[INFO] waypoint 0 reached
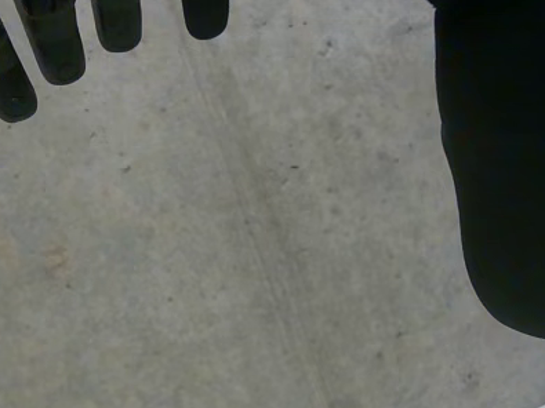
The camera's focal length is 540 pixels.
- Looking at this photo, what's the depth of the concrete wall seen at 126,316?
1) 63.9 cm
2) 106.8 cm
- 1
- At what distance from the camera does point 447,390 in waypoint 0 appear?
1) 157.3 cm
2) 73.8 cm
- 2
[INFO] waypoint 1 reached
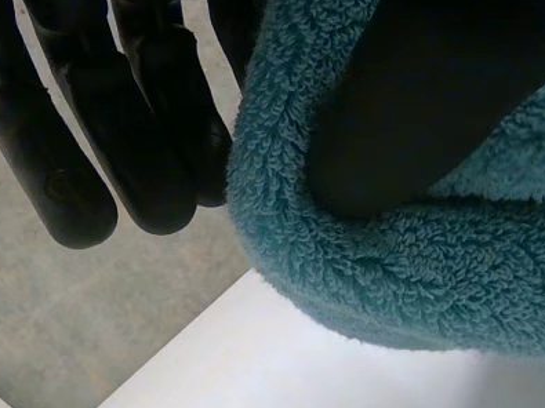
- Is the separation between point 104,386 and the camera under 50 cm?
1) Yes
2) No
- 2
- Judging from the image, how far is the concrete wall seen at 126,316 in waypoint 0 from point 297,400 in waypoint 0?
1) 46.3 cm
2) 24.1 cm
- 2
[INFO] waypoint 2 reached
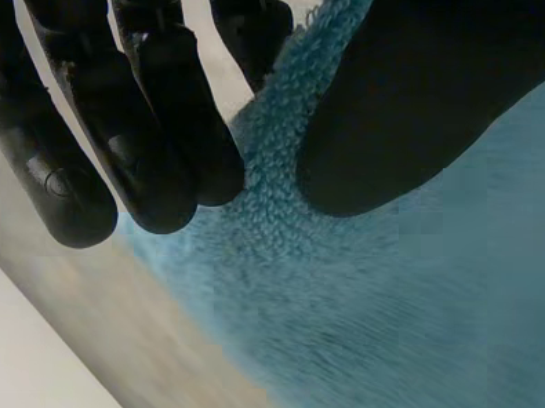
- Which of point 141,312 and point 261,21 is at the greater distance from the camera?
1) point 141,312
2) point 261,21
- 1
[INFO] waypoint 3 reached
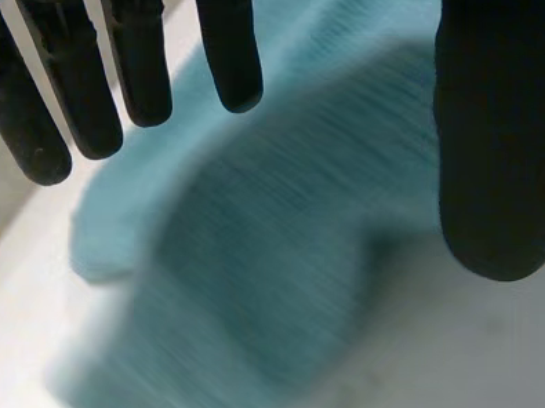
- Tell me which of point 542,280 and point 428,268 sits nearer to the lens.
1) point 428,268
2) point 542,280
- 2
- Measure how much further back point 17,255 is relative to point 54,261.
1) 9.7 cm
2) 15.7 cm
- 1
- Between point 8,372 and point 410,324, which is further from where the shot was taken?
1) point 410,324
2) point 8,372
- 2
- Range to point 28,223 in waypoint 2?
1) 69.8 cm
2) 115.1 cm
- 1
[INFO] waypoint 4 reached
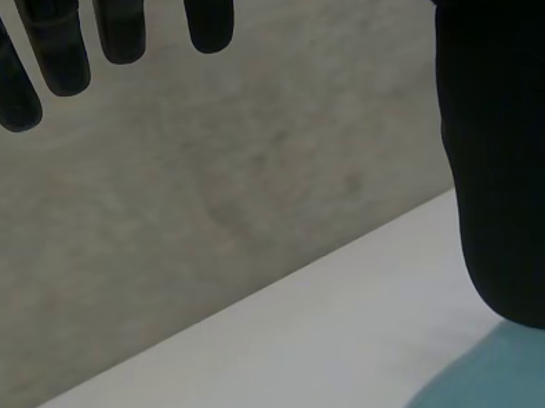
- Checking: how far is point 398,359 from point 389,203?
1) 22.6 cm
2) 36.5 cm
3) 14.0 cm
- 2
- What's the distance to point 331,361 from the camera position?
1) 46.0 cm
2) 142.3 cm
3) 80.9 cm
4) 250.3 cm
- 1
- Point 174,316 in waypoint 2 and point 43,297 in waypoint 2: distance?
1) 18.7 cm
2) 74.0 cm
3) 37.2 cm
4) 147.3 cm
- 1
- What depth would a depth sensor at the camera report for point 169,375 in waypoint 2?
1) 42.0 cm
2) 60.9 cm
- 2
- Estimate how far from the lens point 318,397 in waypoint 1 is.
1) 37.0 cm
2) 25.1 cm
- 1
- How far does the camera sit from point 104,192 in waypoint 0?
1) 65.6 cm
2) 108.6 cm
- 1
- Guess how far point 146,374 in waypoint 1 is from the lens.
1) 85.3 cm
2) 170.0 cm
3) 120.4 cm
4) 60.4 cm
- 4
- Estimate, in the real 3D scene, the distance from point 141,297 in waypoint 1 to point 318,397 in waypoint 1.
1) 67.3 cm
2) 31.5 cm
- 2
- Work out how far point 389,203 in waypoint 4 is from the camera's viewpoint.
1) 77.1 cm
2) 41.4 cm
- 1
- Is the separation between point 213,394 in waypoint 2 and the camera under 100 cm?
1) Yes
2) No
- 1
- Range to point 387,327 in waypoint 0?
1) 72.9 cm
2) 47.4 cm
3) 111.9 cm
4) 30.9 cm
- 1
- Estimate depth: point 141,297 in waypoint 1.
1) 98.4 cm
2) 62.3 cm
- 2
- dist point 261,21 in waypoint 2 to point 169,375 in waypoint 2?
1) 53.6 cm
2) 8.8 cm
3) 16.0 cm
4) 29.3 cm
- 1
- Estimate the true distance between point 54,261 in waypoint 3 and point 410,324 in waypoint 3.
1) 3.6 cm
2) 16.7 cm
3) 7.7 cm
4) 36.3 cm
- 4
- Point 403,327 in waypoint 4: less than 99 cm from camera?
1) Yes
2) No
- 1
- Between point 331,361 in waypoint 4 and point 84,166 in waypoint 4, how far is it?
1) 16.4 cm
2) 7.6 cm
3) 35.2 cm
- 3
